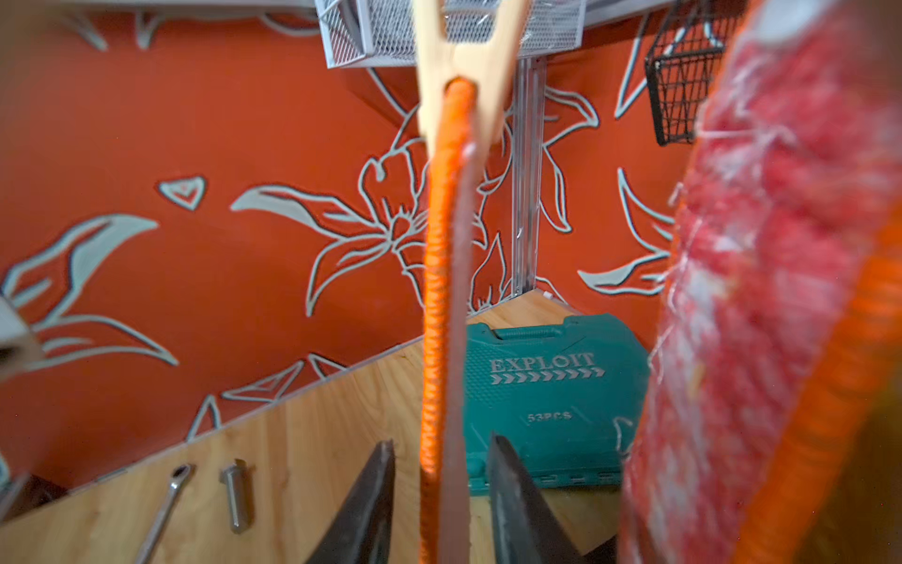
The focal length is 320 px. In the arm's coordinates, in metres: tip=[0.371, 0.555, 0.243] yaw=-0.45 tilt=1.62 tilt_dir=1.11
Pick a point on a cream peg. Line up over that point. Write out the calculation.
Cream peg: at (464, 53)
Where the gripper would land: (443, 454)
Offset right in the image ≈ 0.013 m
Offset up in the image ≈ 0.011 m
Image right, in the arm's axes = (cos(yaw), sin(yaw)) = (cos(-0.45), sin(-0.45)) = (0.900, -0.435)
Image up, in the arm's axes = (-sin(yaw), cos(yaw)) = (0.435, 0.900)
Move = offset right · image right + offset up · image up = 0.013 · (0.900, -0.435) + 0.011 · (0.435, 0.900) = (0.016, 0.004) m
Target = tip + move = (0.371, 0.555) + (0.016, 0.004) = (0.387, 0.559) m
Distance to move = √(0.016² + 0.004²) = 0.016 m
Lined up before the move (within 0.02 m)? 0.016 < 0.02, so yes
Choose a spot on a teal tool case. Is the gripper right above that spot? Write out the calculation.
Teal tool case: at (552, 390)
Where the gripper would land: (443, 454)
Offset right in the image ≈ 0.099 m
Offset up in the image ≈ 0.181 m
Image right, in the arm's axes = (cos(yaw), sin(yaw)) = (cos(-0.45), sin(-0.45)) = (0.900, -0.435)
Image up, in the arm's axes = (-sin(yaw), cos(yaw)) = (0.435, 0.900)
Move = offset right · image right + offset up · image up = 0.099 · (0.900, -0.435) + 0.181 · (0.435, 0.900) = (0.168, 0.120) m
Target = tip + move = (0.371, 0.555) + (0.168, 0.120) = (0.539, 0.675) m
Distance to move = √(0.168² + 0.120²) = 0.206 m
Lined up (within 0.02 m)? 0.206 ≥ 0.02, so no
